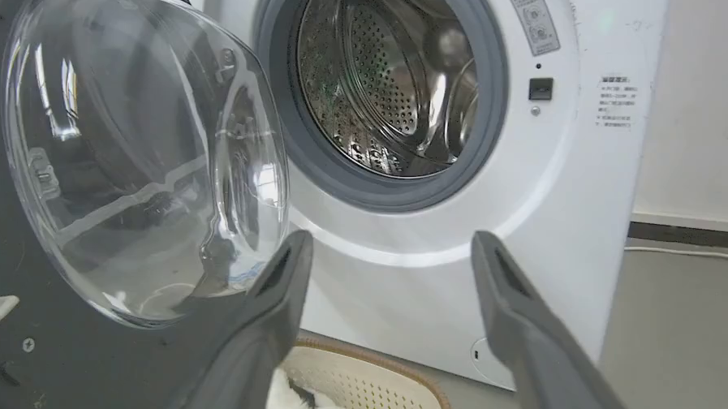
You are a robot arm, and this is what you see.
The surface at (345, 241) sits sixty-two centimetres from the camera.
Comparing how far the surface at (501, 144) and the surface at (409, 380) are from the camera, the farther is the surface at (409, 380).
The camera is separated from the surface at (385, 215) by fifty-six centimetres.
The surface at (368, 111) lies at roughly eighty-nine centimetres from the camera.
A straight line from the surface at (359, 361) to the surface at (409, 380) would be eight centimetres long.
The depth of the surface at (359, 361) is fifty-five centimetres.
